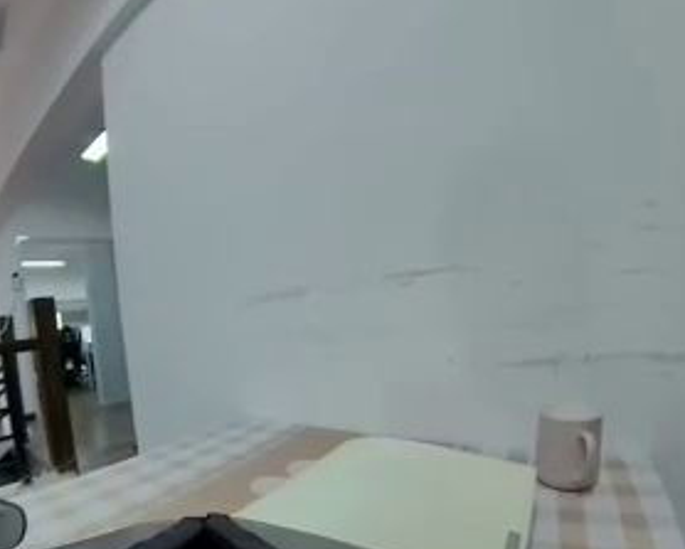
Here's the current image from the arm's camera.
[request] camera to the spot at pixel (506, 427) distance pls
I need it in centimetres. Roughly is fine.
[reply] approximately 59 cm
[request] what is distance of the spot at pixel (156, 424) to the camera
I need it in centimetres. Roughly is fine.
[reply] approximately 103 cm
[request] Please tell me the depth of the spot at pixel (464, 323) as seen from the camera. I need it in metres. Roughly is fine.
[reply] approximately 0.63 m
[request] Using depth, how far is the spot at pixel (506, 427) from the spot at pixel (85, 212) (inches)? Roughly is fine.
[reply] approximately 199 in
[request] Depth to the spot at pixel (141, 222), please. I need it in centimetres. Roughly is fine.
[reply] approximately 107 cm
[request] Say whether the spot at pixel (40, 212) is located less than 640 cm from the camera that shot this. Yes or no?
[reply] yes
